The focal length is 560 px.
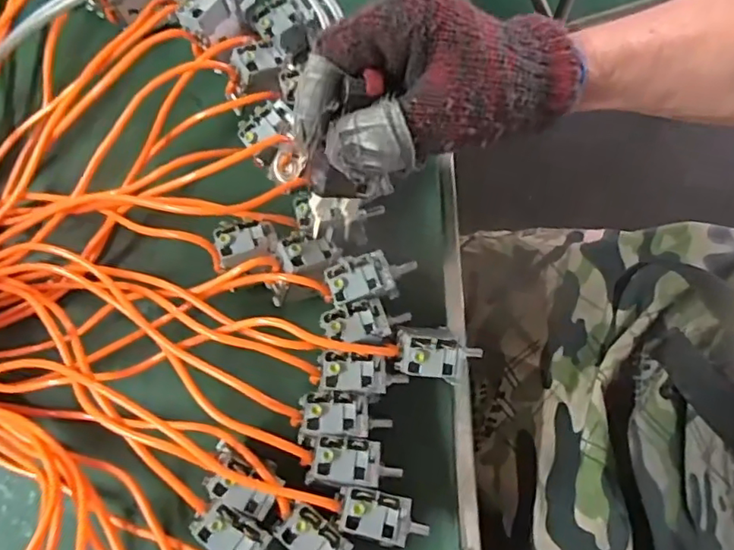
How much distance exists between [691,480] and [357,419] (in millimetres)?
224

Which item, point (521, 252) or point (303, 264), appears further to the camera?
point (521, 252)

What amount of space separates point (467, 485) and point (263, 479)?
0.443ft

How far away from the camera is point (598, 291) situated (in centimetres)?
44.0

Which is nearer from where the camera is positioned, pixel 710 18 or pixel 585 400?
pixel 710 18

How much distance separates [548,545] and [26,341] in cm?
37.7

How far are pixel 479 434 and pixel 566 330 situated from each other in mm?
106

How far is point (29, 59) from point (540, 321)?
0.44 m

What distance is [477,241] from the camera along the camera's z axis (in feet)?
1.70

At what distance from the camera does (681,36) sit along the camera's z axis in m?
0.30

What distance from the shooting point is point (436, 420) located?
1.180 feet

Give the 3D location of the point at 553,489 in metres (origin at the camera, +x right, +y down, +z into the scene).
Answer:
(0.130, 0.149, 0.389)

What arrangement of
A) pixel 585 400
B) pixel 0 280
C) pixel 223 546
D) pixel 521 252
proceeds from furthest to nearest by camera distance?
pixel 521 252 → pixel 585 400 → pixel 0 280 → pixel 223 546

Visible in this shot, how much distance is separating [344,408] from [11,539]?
225 mm

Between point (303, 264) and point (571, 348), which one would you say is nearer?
point (303, 264)

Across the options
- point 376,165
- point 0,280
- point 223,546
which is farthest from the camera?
point 0,280

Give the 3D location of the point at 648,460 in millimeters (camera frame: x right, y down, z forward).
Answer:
(189, 125, 376)

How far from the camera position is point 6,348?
0.38 meters

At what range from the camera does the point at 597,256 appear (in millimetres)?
448

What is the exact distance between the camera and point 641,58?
0.984 feet

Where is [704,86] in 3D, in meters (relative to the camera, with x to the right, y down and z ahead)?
(0.194, -0.108, 0.318)

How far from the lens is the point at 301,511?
1.013 feet

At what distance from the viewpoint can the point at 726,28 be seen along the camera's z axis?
0.30 m
